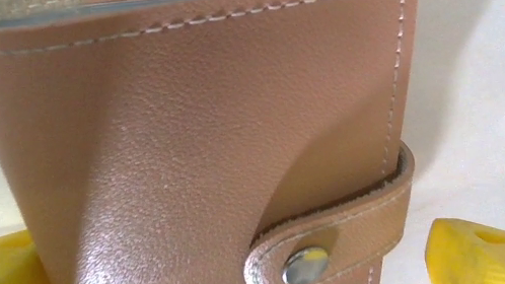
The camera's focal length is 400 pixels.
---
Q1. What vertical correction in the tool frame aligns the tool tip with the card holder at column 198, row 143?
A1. up 3.6 cm

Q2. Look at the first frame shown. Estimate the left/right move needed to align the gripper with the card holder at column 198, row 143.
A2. left 1.0 cm

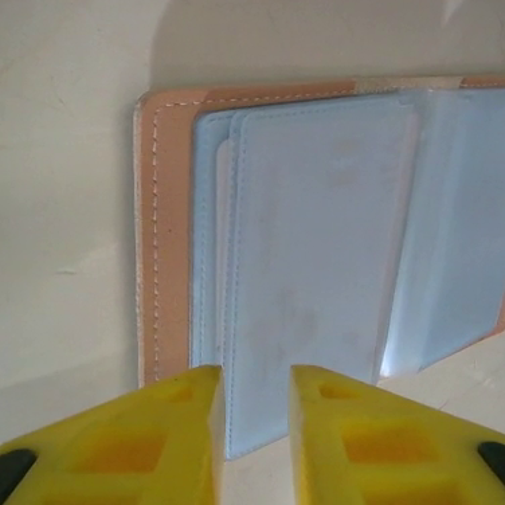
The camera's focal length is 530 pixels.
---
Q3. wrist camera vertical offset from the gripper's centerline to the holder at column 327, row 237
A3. up 0.3 cm

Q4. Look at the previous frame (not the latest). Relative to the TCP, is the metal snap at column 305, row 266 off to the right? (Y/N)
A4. Y

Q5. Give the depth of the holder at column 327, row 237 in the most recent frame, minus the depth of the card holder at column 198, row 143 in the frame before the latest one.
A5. 7.3 cm

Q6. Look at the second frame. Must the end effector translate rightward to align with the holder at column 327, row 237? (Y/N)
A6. Y

